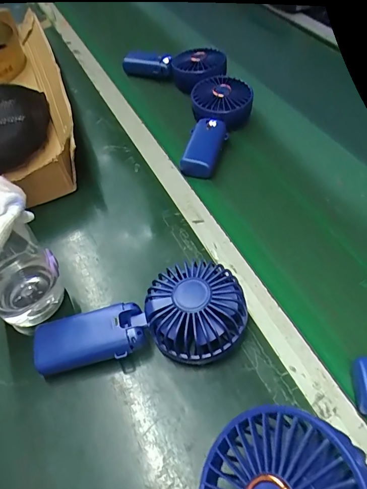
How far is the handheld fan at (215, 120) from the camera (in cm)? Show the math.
Endpoints: (225, 75), (208, 178)
Actual size ≈ 14.7 cm
Size in pixels = √((225 - 208)² + (178 - 75)²) = 104 px
Focal length ≈ 380 px
Distance = focal length · actual size / size in pixels = 380 · 14.7 / 104 = 53.7 cm
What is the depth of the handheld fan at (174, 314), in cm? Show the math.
Endpoints: (35, 330), (247, 314)
Actual size ≈ 18.6 cm
Size in pixels = √((247 - 35)² + (330 - 314)²) = 213 px
Distance = focal length · actual size / size in pixels = 380 · 18.6 / 213 = 33.2 cm
